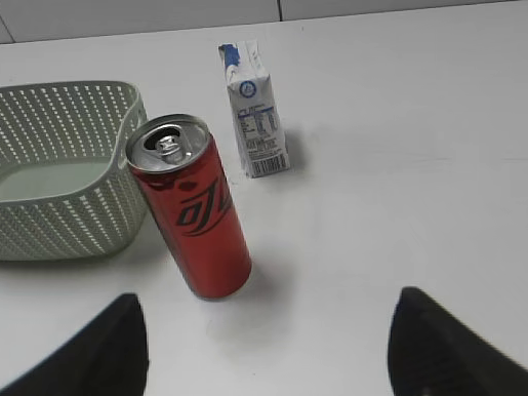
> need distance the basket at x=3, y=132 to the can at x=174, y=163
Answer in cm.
30.9 centimeters
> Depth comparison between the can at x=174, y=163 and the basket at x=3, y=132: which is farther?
the basket
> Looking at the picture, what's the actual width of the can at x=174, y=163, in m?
0.052 meters
